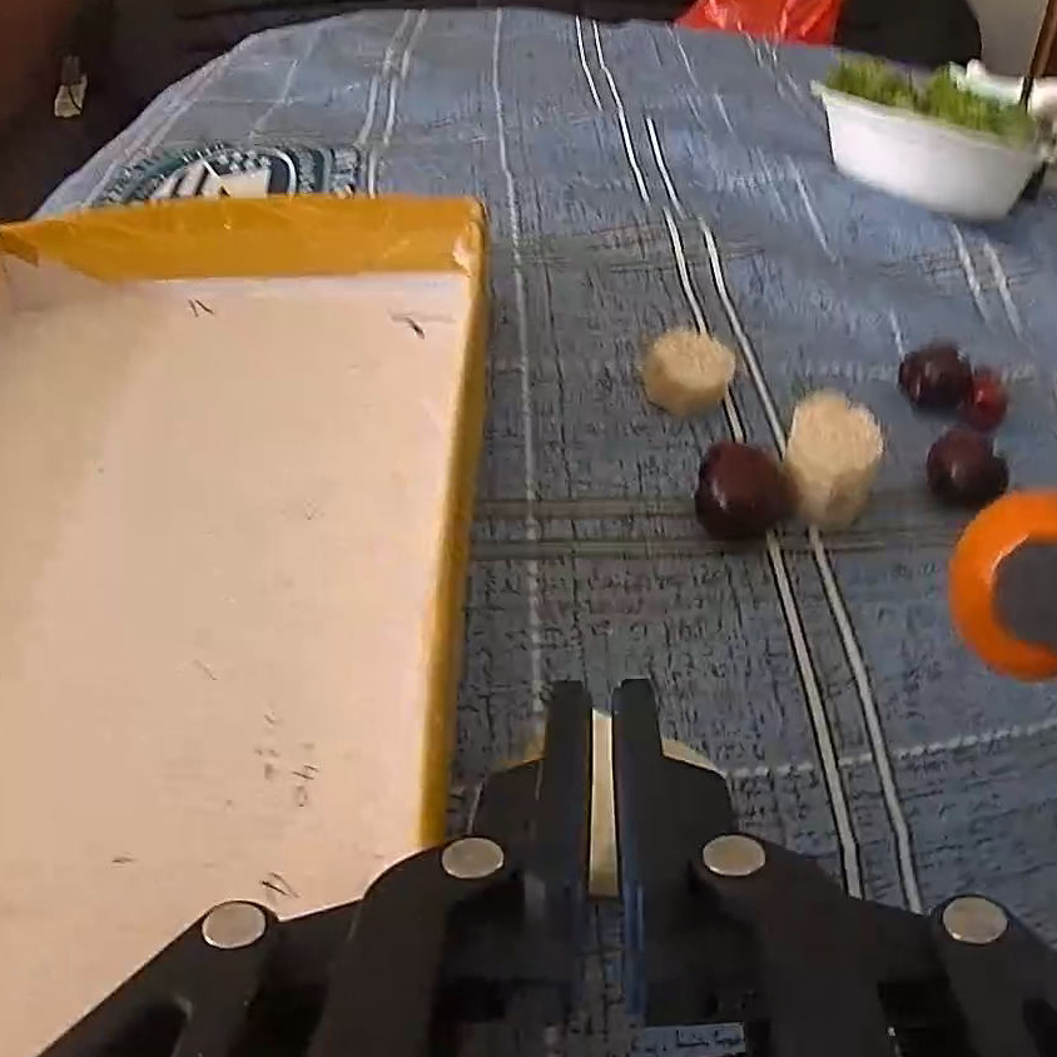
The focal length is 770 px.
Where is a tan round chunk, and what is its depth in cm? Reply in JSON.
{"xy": [838, 441], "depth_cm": 21.9}
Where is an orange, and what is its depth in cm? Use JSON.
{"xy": [1032, 514], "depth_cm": 12.7}
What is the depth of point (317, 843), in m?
0.15
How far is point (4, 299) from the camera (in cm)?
25.8
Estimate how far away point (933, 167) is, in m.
0.35
